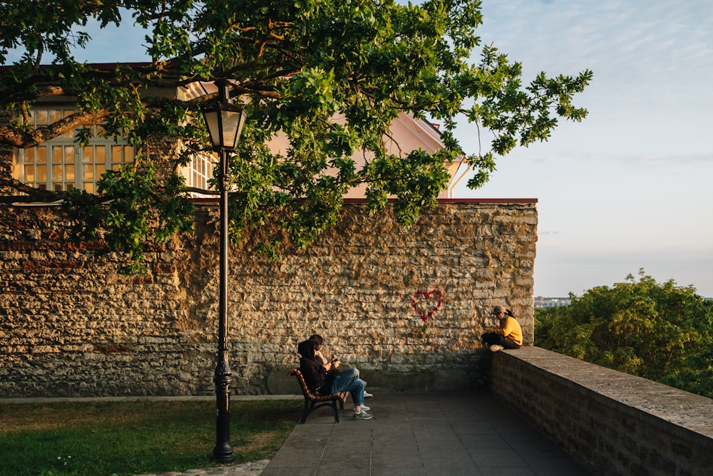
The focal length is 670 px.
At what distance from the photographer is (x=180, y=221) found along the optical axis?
9.59 meters

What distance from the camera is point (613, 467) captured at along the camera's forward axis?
19.9ft

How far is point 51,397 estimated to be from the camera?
484 inches

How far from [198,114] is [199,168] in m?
3.81

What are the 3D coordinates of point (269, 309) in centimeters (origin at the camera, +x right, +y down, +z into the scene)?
(-161, 133, 1236)

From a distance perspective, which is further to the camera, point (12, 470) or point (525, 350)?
point (525, 350)

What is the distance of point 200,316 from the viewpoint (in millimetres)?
12375

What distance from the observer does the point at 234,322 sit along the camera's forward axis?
12.3 m

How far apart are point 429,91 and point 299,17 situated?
2.25m

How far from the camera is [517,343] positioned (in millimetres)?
11656

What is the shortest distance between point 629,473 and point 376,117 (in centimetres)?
552

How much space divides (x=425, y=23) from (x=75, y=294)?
7.96 metres

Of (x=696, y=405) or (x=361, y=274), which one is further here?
(x=361, y=274)

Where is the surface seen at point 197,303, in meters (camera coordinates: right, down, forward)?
(-2.95, 1.21, 12.39)

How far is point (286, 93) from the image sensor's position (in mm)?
8109

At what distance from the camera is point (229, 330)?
12.3 m

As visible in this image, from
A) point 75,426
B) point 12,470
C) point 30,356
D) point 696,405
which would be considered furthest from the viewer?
point 30,356

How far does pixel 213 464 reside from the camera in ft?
23.6

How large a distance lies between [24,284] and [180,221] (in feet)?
15.3

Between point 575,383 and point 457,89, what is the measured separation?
4.56m

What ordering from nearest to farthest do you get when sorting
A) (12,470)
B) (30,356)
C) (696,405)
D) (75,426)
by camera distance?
(696,405) → (12,470) → (75,426) → (30,356)

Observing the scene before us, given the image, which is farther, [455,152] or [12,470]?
[455,152]

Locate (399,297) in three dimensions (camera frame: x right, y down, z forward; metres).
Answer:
(0.80, 1.10, 12.33)
